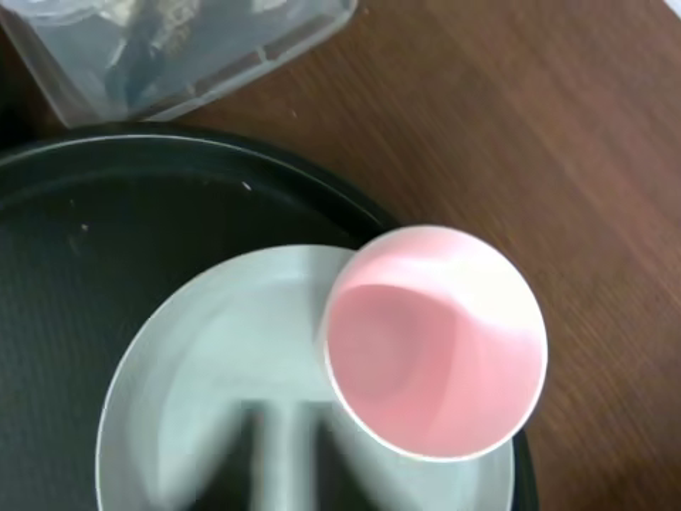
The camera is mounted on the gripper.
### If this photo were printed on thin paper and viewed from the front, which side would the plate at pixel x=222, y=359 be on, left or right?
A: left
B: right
A

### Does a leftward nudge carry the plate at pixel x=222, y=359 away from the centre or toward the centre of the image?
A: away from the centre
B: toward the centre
A

